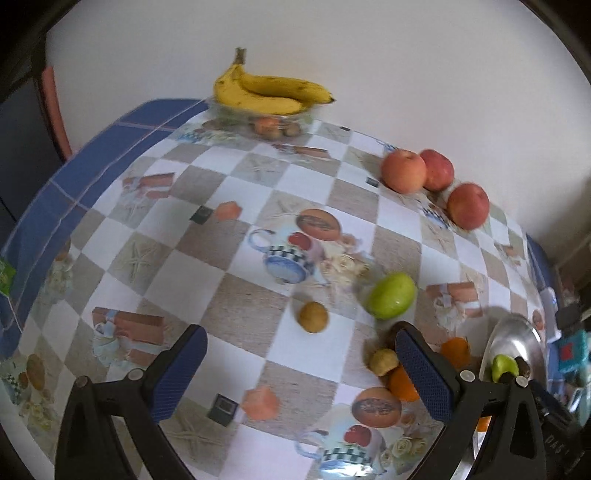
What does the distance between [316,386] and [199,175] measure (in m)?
0.285

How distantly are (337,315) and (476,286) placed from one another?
212 mm

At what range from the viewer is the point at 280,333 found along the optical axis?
190 millimetres

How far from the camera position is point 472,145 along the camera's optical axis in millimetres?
315

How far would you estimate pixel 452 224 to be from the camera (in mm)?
305

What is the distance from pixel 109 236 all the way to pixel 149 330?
0.140 meters

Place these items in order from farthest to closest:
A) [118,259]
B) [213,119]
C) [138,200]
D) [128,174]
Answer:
[213,119] → [128,174] → [138,200] → [118,259]

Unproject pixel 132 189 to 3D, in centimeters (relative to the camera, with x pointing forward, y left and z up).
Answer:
(24.4, 23.5, 9.8)

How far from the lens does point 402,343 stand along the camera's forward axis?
0.102 m

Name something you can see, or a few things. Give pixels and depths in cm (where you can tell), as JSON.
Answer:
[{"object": "small brown fruit", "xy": [313, 316], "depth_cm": 18.1}, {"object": "green apple", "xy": [391, 295], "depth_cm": 18.8}, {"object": "glass bowl", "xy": [229, 112]}]

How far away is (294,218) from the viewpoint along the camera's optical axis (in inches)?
10.02

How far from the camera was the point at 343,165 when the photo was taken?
0.326 m

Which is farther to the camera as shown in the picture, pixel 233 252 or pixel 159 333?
pixel 233 252

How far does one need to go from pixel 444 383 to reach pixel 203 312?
188 millimetres

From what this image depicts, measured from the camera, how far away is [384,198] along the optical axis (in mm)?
295

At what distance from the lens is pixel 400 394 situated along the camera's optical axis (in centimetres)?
15.4

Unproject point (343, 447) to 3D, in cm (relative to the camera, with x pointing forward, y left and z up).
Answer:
(14.1, -3.7, -15.9)

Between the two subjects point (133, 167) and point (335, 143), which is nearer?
point (133, 167)
